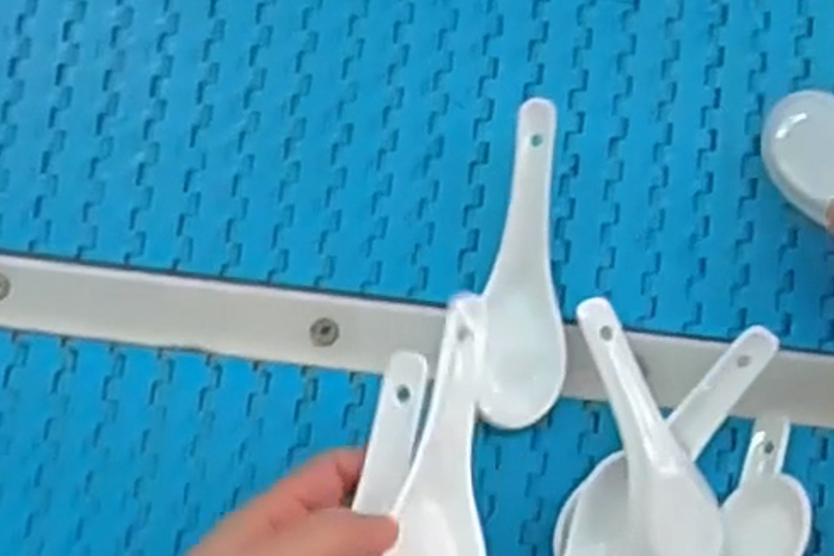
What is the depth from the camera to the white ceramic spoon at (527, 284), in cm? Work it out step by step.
Opposite edges: (529, 98), (520, 429)
True span across the line of sight: about 13.4 cm
Span in pixels = sqrt((529 - 520)^2 + (429 - 98)^2) = 331 px
Focal length: about 1100 px
Distance from the camera = focal length * true span / span in pixels = 1100 * 13.4 / 331 = 44.5 cm
